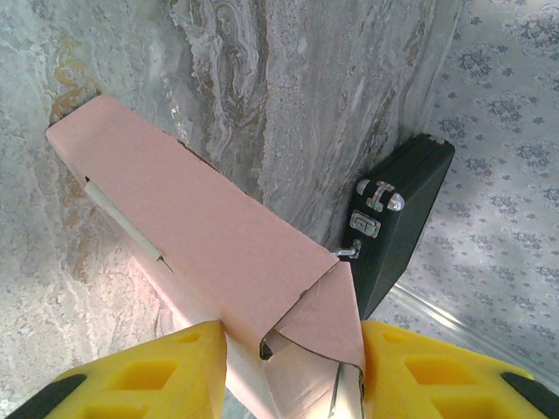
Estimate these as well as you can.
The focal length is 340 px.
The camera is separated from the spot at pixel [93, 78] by 0.146 m.
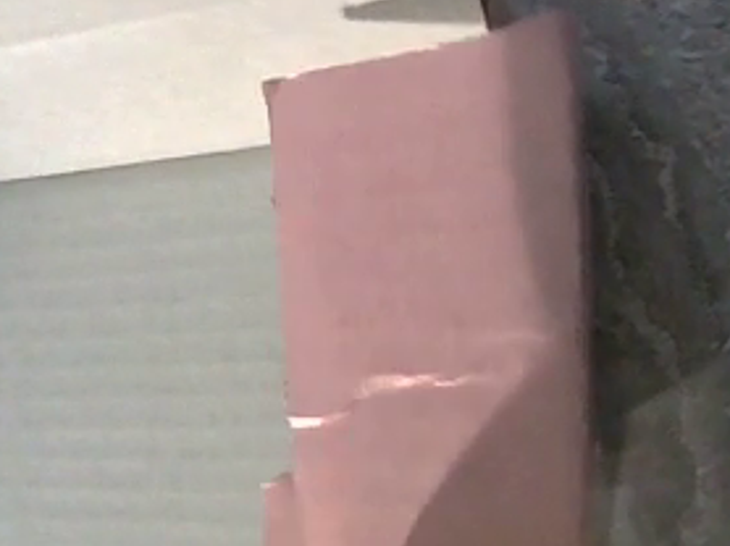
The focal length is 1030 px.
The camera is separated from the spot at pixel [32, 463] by 0.155 m.
